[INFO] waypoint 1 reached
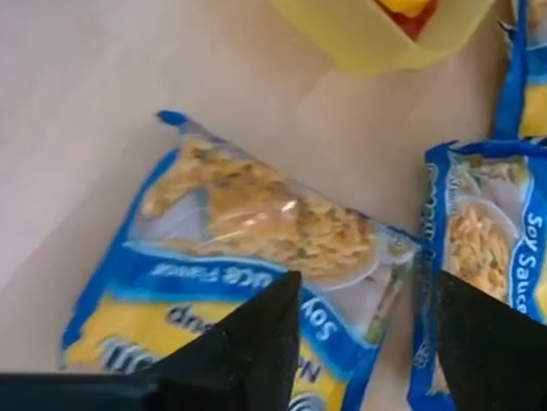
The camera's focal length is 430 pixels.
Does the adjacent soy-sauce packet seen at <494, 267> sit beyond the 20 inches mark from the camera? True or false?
false
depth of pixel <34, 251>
7.6 inches
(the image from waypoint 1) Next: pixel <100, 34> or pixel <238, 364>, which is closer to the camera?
pixel <238, 364>
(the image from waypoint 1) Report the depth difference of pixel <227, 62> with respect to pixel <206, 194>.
1.3 inches
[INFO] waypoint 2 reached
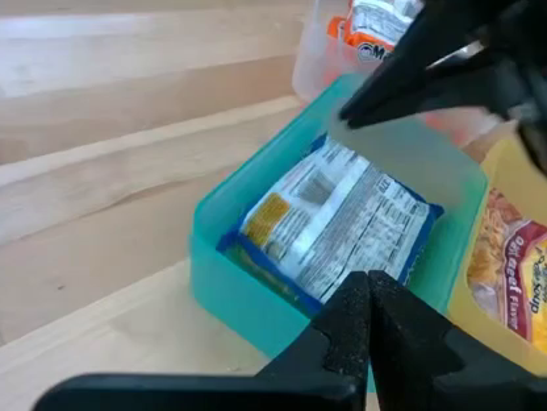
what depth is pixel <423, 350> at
2.5 inches
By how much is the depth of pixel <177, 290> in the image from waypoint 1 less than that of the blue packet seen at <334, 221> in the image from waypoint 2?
3.0 inches
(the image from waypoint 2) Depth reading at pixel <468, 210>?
10.8 inches
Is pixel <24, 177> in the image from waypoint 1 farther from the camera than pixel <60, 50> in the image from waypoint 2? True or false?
false
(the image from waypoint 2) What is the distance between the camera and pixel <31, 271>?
8.7 inches
